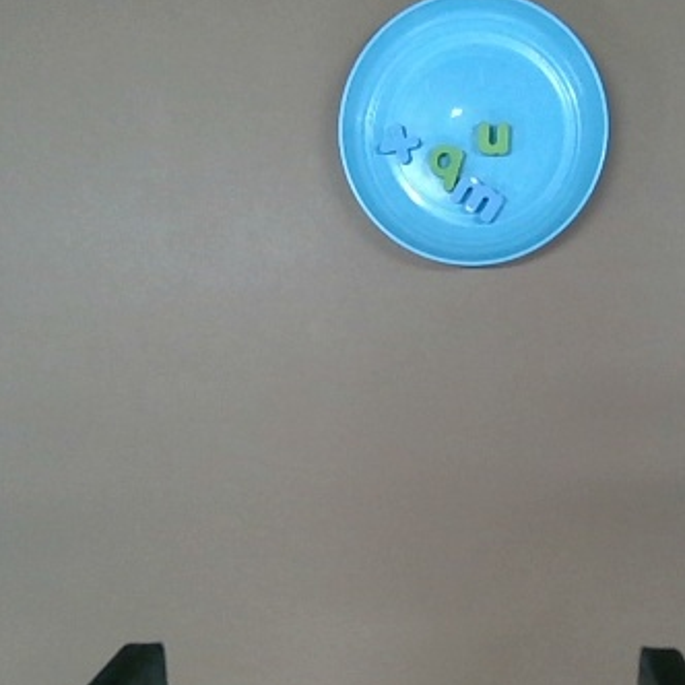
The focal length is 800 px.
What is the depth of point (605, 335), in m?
0.63
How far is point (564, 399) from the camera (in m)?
0.64
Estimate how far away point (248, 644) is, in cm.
67.6
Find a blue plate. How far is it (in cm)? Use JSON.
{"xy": [475, 122], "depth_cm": 60.7}
